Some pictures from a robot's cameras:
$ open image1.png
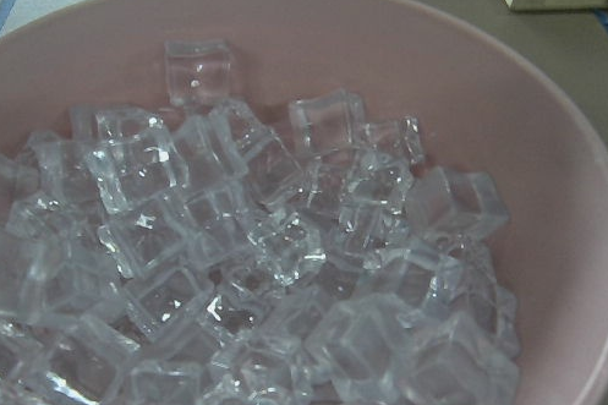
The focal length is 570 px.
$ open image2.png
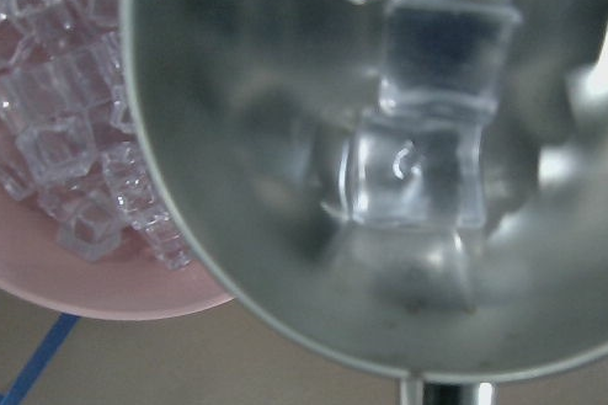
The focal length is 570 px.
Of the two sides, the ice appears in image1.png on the left.
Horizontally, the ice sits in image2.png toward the right.
